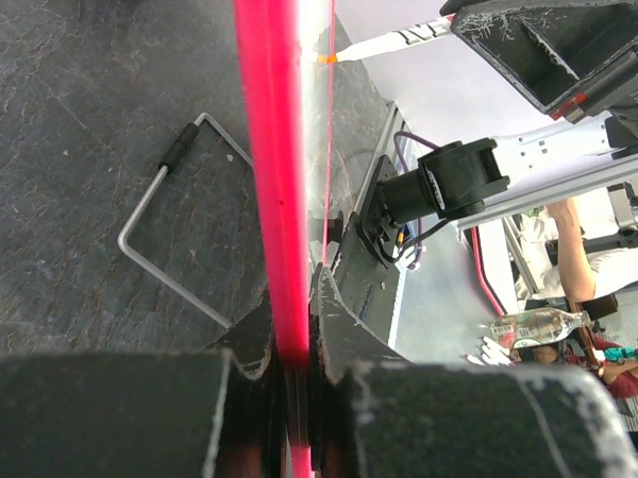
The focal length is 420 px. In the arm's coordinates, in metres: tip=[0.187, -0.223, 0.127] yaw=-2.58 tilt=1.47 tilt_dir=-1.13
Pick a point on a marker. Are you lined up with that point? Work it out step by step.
Marker: at (423, 32)
Where the gripper would land if lowered vertically: (117, 341)
Error right in the image ≈ 0.044 m
Error up in the image ≈ 0.143 m
Image right, in the arm's axes = (cos(yaw), sin(yaw)) = (cos(-2.58), sin(-2.58)) = (-0.846, -0.533)
Image up, in the arm's axes = (-sin(yaw), cos(yaw)) = (0.533, -0.846)
Move = error right × image right + error up × image up = 0.044 × (-0.846, -0.533) + 0.143 × (0.533, -0.846) = (0.039, -0.144) m
Goal = tip + move = (0.187, -0.223) + (0.039, -0.144) = (0.226, -0.367) m
Length of the move = √(0.039² + (-0.144)²) = 0.149 m
Lined up (within 0.02 m)? 0.149 ≥ 0.02, so no
